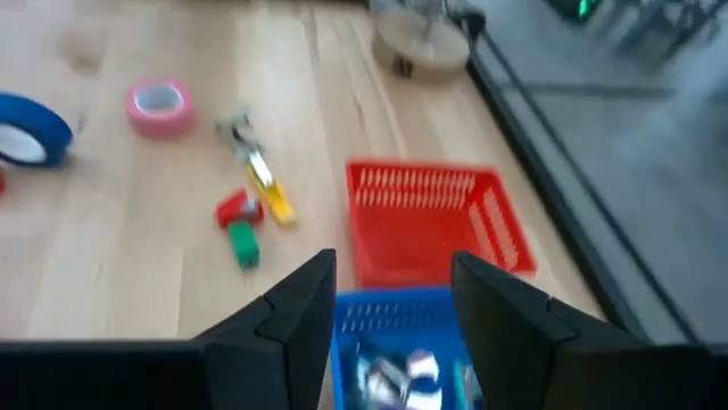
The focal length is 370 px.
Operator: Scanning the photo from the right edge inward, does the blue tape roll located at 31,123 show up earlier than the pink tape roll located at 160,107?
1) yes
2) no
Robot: 2)
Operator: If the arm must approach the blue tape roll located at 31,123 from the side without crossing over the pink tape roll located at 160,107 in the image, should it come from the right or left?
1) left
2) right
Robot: 1)
